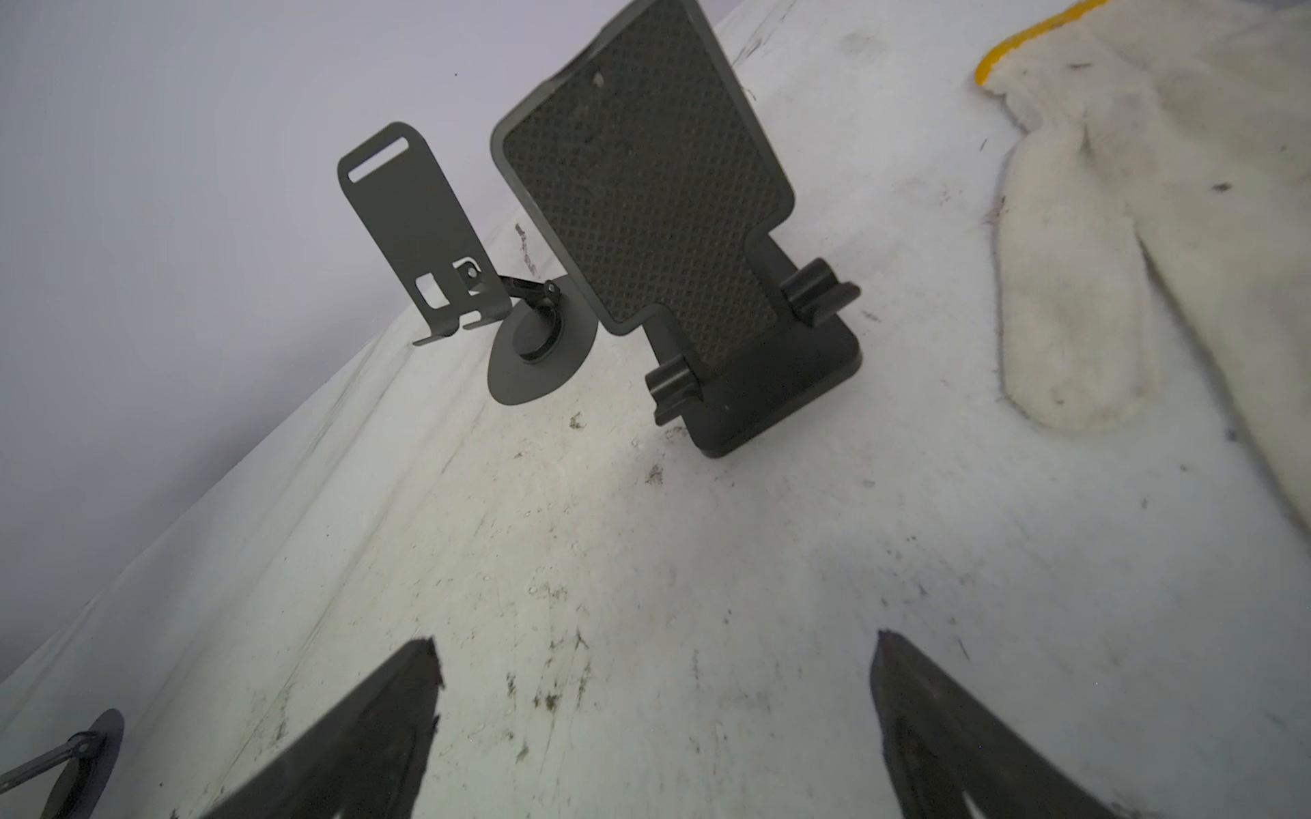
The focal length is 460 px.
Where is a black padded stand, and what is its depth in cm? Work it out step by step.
Position in the image: (639, 166)
Endpoints: (579, 55), (797, 407)
Size in the image = sqrt((797 - 579)**2 + (407 - 55)**2) = 414 px
Physical size ~ 12.5 cm
Distance = focal length * physical size / size in the image = 460 * 12.5 / 414 = 13.9 cm
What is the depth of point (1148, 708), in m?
0.10
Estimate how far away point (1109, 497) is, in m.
0.12
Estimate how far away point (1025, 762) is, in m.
0.06
